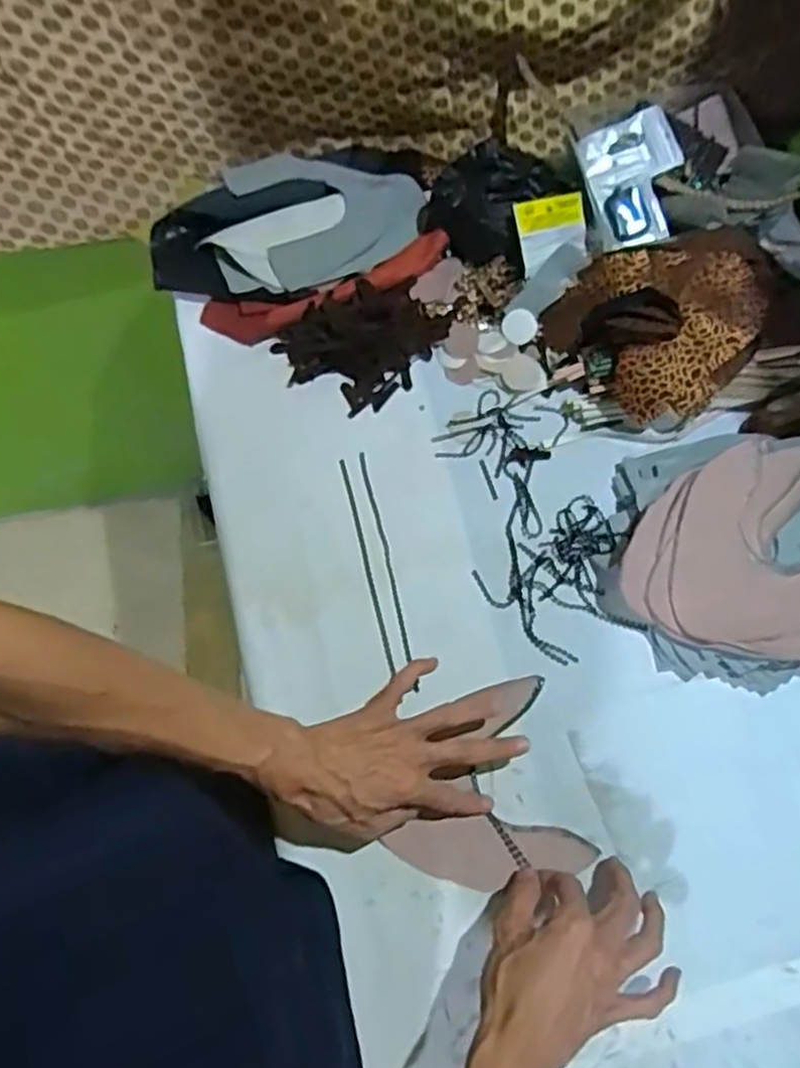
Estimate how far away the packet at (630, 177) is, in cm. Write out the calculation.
Edges: (622, 119), (657, 242)
True size ≈ 13.6 cm
Size in the image = √((657 - 622)² + (242 - 119)²) = 128 px
Focal length ≈ 750 px
Depth = focal length × true size / size in the image = 750 × 13.6 / 128 = 79.7 cm
